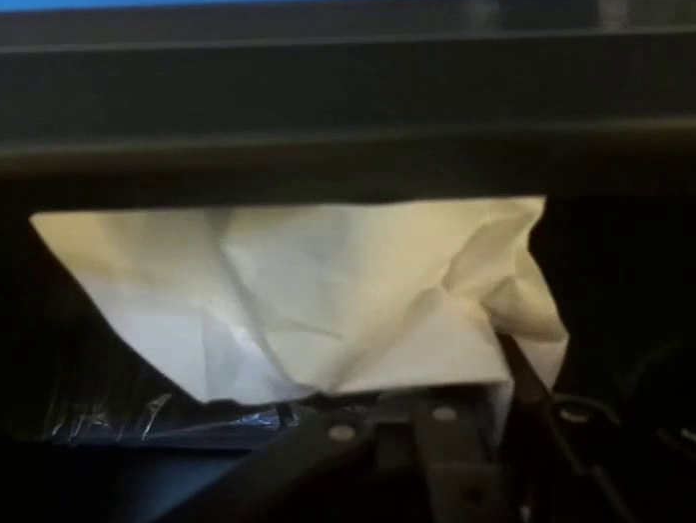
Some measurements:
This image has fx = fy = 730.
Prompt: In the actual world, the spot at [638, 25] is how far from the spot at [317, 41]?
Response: Straight line: 1.8 in.

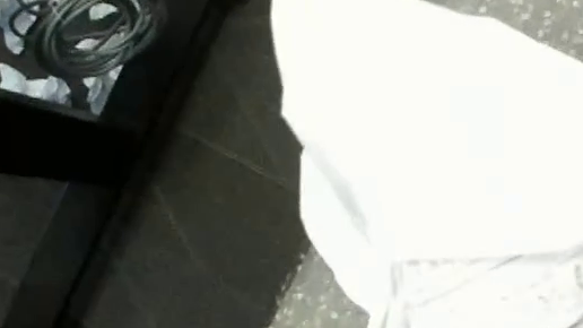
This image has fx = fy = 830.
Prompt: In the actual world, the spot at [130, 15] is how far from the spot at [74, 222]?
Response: Straight line: 11.9 in.

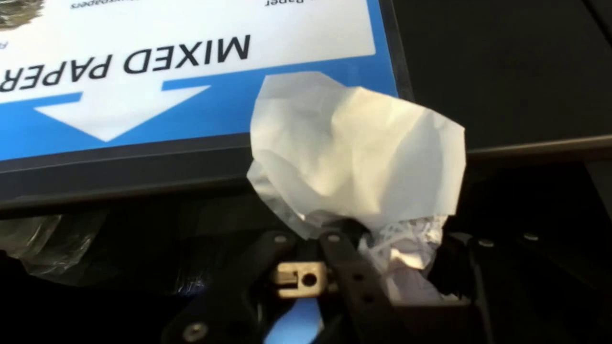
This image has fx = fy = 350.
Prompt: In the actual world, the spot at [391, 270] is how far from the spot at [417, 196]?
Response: Straight line: 1.2 in.

